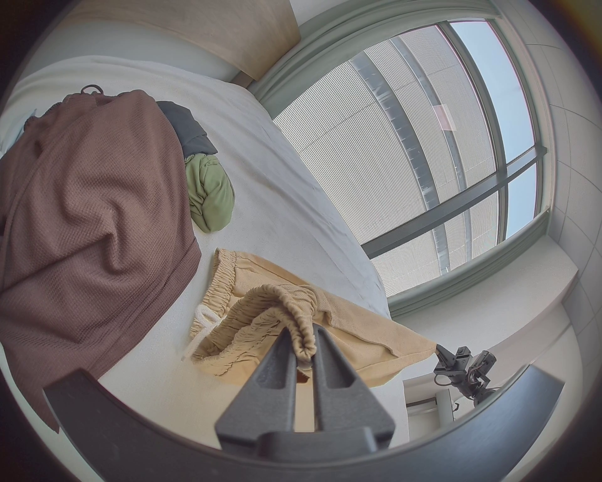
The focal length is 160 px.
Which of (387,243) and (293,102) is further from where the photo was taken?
(387,243)

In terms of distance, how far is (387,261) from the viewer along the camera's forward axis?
4.785ft

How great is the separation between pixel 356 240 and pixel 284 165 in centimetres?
83.3

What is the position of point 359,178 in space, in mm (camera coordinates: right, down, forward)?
(454, -480, 1150)

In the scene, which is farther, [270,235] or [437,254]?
[437,254]

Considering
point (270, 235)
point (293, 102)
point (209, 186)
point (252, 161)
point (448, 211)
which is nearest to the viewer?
point (209, 186)

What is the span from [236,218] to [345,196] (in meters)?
1.129

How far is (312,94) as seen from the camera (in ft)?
2.784

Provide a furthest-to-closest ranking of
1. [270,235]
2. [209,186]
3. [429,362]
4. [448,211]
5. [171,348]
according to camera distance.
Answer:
[429,362] > [448,211] > [270,235] > [209,186] > [171,348]

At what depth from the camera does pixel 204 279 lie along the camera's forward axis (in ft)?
0.625

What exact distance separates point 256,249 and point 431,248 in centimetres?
168.9

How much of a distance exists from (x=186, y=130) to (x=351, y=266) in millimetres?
785

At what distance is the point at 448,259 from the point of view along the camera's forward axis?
1355 mm

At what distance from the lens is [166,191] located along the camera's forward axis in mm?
156

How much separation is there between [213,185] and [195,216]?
0.052 m

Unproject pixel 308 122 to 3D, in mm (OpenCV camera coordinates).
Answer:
(60, -821, 968)

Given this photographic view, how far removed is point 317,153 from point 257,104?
20.86 inches

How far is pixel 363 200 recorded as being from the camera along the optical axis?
1247mm

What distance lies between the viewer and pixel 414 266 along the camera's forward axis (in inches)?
56.84

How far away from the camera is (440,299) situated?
4.684 ft

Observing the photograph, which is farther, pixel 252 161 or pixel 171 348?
pixel 252 161

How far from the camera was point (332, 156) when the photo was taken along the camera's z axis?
1089 millimetres

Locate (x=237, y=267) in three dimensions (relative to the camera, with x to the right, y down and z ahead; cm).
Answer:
(-8.9, 3.7, 22.0)
